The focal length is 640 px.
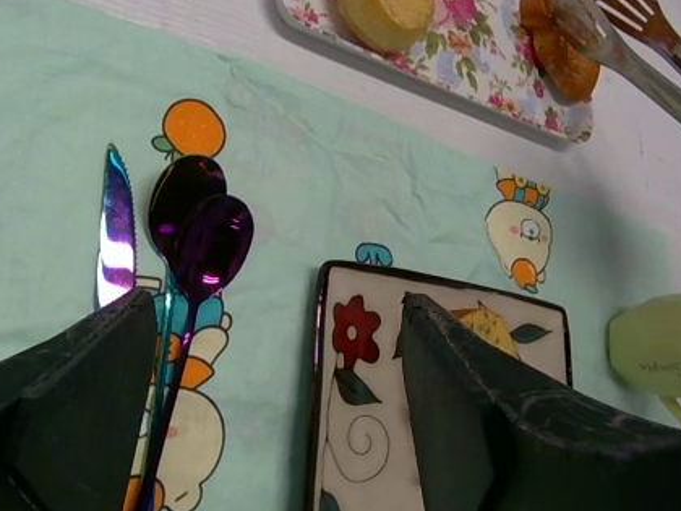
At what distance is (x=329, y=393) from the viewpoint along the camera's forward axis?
1.127ft

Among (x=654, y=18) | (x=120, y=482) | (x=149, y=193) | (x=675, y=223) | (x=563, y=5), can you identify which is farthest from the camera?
(x=675, y=223)

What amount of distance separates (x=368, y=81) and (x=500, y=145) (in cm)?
12.4

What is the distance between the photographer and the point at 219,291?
0.330 metres

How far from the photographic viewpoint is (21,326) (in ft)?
0.897

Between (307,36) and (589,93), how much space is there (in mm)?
257

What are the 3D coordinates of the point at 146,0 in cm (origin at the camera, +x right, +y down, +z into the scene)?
(-10.4, -13.7, 33.0)

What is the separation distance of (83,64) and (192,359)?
0.515 ft

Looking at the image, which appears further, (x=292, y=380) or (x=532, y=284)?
(x=532, y=284)

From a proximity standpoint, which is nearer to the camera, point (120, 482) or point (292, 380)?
point (120, 482)

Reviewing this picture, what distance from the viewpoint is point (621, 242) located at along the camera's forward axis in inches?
21.68

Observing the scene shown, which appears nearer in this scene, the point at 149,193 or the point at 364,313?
the point at 149,193

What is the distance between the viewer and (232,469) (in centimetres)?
32.2

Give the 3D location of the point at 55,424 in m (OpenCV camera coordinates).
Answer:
(-0.040, 0.024, 0.087)

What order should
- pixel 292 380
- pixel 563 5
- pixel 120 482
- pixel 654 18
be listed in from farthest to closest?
pixel 563 5, pixel 654 18, pixel 292 380, pixel 120 482

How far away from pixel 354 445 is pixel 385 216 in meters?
0.139

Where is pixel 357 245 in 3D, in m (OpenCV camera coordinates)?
(0.010, -0.006, 0.387)

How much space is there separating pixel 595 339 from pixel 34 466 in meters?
0.491

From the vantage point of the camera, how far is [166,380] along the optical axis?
1.008 feet

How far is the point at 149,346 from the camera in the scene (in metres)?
0.142

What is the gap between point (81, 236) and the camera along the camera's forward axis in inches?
11.58

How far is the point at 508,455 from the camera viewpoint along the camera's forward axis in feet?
0.246

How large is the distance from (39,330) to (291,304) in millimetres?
132
